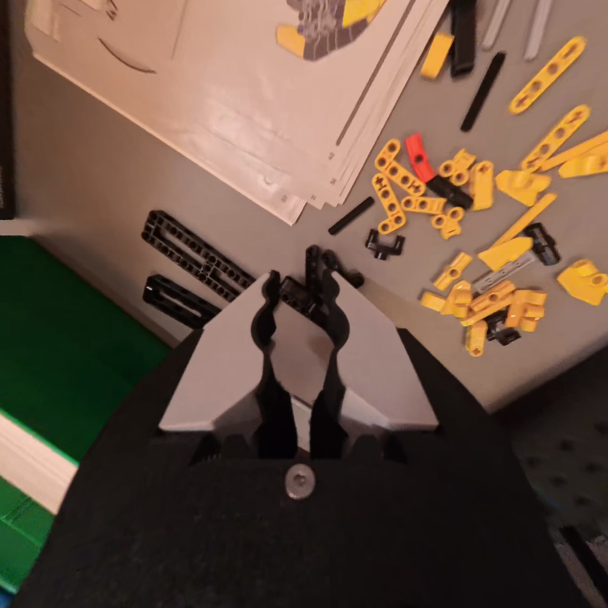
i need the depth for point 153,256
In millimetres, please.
About 192 mm
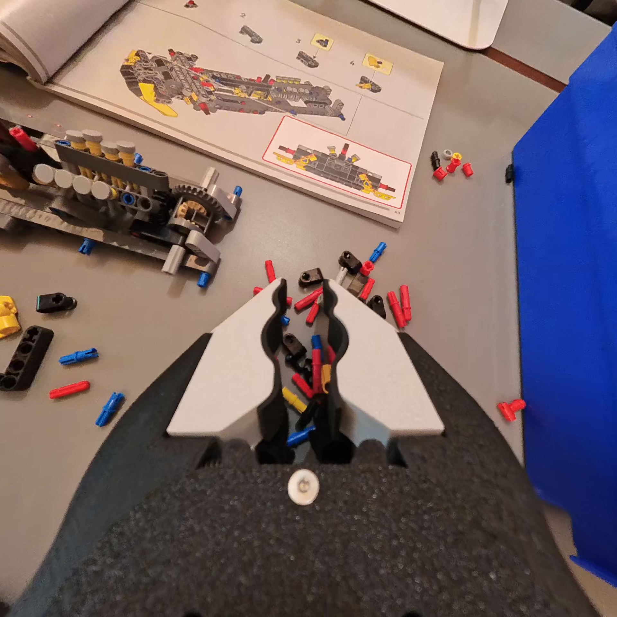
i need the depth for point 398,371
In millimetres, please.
About 79 mm
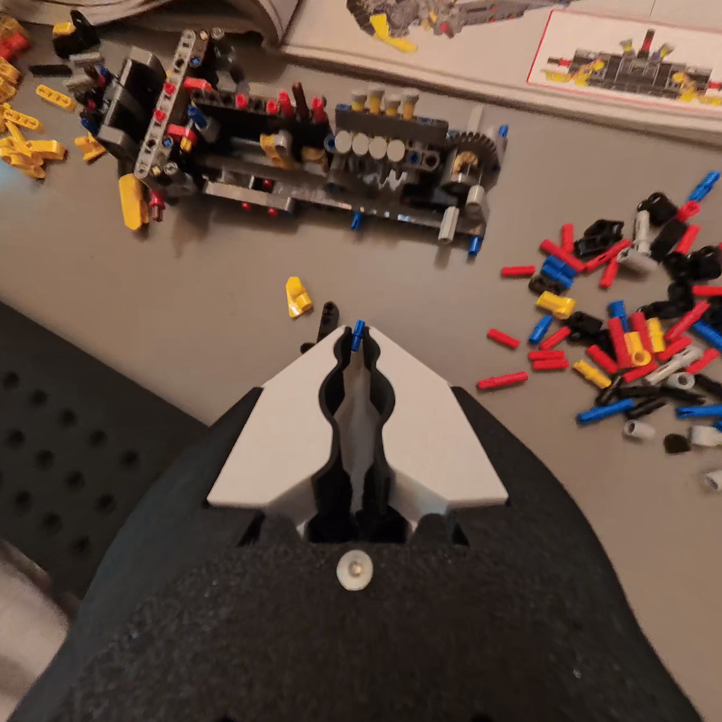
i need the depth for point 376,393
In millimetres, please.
About 106 mm
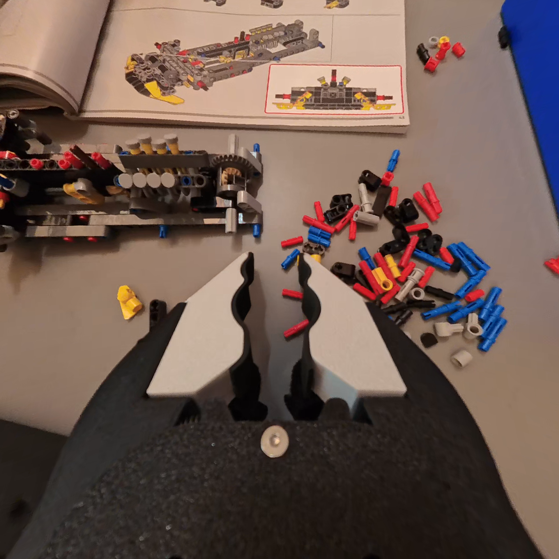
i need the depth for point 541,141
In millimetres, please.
About 168 mm
